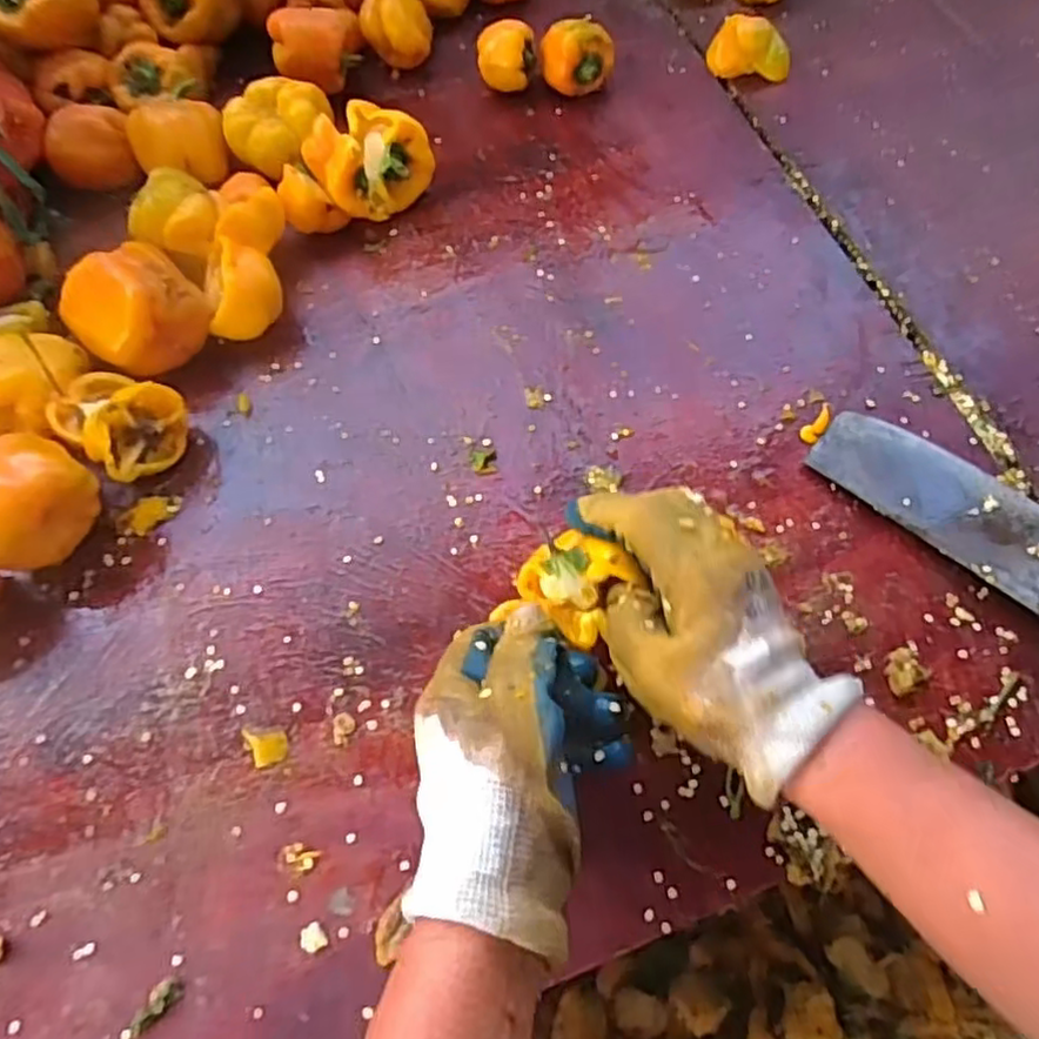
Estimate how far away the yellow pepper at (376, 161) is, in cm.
56.4
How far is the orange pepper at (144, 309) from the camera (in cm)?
49.3
